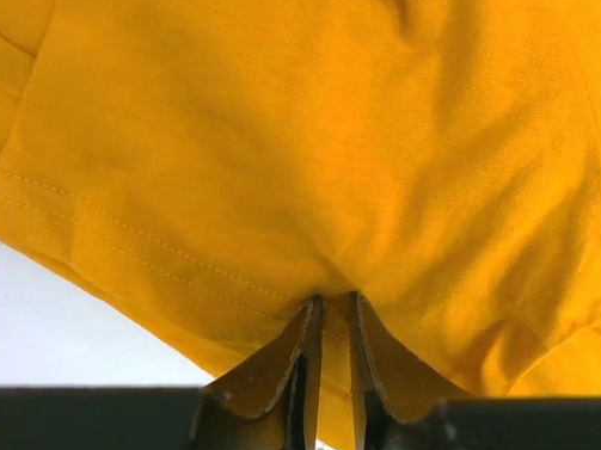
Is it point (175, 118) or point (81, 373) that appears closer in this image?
point (175, 118)

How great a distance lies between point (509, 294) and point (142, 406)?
126mm

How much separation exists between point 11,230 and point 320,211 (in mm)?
92

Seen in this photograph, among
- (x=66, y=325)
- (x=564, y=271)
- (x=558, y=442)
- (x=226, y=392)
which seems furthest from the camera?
(x=66, y=325)

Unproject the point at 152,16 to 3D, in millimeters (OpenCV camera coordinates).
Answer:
(-37, -52, 122)

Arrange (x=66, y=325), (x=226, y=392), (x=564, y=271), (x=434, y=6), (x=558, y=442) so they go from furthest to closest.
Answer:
(x=66, y=325) > (x=564, y=271) > (x=434, y=6) > (x=226, y=392) > (x=558, y=442)

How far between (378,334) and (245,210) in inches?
2.14

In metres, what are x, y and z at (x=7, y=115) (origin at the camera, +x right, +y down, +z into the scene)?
(-0.081, -0.031, 0.138)

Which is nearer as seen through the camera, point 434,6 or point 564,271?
point 434,6

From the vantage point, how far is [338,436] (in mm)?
160

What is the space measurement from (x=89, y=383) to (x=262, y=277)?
7.7 cm

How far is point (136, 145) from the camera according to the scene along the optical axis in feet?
0.442

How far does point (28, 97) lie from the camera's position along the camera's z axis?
0.440 feet

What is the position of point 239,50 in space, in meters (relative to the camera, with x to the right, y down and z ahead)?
(-0.015, -0.043, 0.119)

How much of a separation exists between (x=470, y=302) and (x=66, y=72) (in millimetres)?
129

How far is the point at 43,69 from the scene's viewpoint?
0.131m

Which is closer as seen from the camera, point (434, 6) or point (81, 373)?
point (434, 6)

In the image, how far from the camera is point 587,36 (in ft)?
0.348

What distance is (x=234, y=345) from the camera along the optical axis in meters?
0.151

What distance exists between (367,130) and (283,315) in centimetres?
6.3

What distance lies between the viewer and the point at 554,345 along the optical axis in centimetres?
13.4

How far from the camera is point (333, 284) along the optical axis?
141 millimetres

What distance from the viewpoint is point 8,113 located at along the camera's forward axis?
0.452ft
